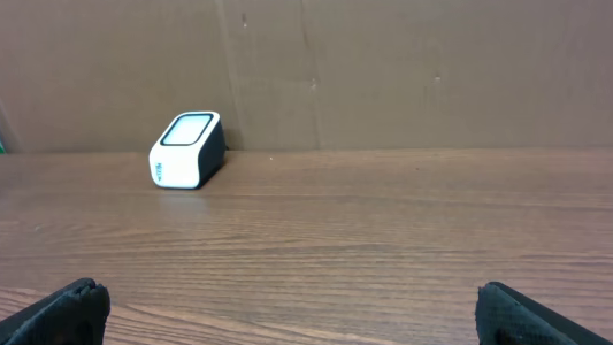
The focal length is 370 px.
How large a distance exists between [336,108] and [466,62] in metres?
0.207

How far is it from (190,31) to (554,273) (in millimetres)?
611

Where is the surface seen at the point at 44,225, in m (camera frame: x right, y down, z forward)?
(-0.383, 0.078, 0.535)

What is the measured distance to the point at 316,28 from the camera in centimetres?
57.1

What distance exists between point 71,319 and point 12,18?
2.979 feet

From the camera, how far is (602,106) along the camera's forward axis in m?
0.518

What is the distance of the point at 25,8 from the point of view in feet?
2.310

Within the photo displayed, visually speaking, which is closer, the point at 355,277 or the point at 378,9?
the point at 355,277

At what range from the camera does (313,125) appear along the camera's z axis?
2.124ft

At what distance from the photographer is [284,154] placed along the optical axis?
2.153ft

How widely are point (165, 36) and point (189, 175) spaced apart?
26.7 cm

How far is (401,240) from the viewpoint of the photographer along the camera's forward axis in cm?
40.9

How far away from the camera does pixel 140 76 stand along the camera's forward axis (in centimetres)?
70.0

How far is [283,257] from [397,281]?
0.404ft

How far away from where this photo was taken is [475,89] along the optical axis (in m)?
0.551

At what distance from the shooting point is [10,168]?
0.776m

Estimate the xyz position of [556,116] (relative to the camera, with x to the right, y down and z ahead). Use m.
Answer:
(0.360, -0.081, 0.539)

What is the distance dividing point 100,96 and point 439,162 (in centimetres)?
66.3

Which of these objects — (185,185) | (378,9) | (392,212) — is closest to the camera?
(392,212)

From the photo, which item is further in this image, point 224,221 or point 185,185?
point 185,185

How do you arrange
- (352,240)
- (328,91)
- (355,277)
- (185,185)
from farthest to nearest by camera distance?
(328,91)
(185,185)
(352,240)
(355,277)

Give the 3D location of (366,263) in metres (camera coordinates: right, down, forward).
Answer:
(0.061, 0.093, 0.384)

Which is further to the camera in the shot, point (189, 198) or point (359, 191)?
point (189, 198)
